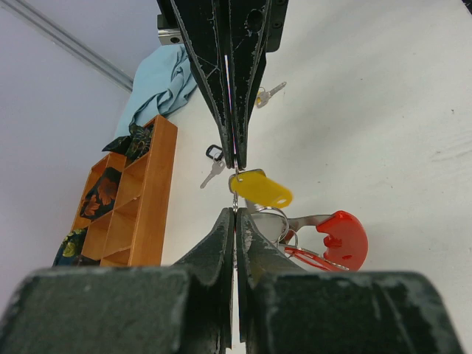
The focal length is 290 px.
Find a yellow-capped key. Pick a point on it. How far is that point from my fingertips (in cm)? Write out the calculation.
Where the fingertips would meet: pixel (235, 213), depth: about 14.9 cm
Yellow-capped key: pixel (251, 184), depth: about 16.8 cm
Ahead = object depth - fingertip depth = 16.8 - 14.9 = 1.9 cm
Right of the fingertips: about 0.9 cm
Down from the fingertips: about -1.4 cm
Straight-line distance = sqrt(ahead^2 + right^2 + down^2) = sqrt(1.9^2 + 0.9^2 + (-1.4)^2) = 2.5 cm
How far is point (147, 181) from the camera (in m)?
0.455
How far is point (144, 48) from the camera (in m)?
0.766
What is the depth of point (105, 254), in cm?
44.4
